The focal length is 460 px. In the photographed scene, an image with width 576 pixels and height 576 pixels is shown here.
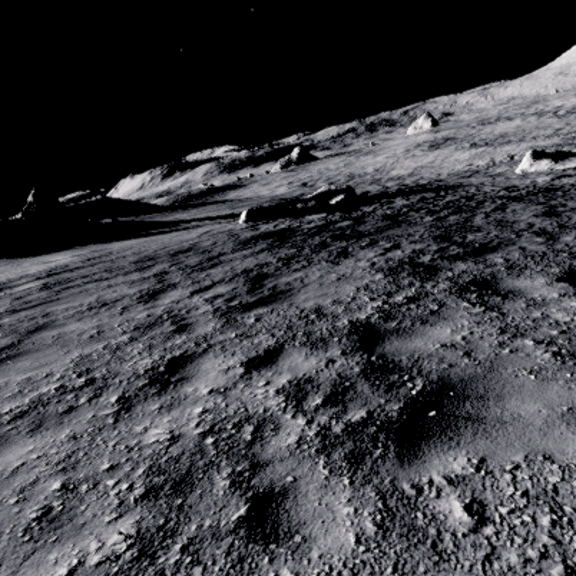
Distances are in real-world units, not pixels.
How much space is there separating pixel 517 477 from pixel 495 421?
1.93 feet

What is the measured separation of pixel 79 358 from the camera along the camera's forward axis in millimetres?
5827

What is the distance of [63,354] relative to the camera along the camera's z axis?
610cm

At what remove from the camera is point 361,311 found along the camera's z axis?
19.8 feet

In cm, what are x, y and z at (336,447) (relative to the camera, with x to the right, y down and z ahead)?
(31, 109, 323)

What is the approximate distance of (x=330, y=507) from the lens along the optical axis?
105 inches

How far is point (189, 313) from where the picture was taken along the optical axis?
23.7 ft

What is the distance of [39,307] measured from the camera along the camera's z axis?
9624 millimetres

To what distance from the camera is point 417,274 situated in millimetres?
7466

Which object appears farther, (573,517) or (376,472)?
(376,472)

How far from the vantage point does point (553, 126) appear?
52015 millimetres

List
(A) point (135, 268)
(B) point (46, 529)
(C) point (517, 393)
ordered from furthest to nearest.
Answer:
(A) point (135, 268), (C) point (517, 393), (B) point (46, 529)

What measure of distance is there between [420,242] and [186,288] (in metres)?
5.04

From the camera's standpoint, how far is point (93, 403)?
444 cm

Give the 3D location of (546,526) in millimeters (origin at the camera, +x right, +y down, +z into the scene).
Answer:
(1226, 1139, 2383)

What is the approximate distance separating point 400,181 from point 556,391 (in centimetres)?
3758

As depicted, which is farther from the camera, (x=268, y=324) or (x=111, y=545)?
(x=268, y=324)

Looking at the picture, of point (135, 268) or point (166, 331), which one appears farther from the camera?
point (135, 268)

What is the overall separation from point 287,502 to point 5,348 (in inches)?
236

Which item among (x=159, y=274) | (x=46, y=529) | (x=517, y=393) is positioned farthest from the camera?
(x=159, y=274)

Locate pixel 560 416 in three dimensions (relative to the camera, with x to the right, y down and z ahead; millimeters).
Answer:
(1783, 839, 3260)

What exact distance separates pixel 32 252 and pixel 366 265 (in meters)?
21.0

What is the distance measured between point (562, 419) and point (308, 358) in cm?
222
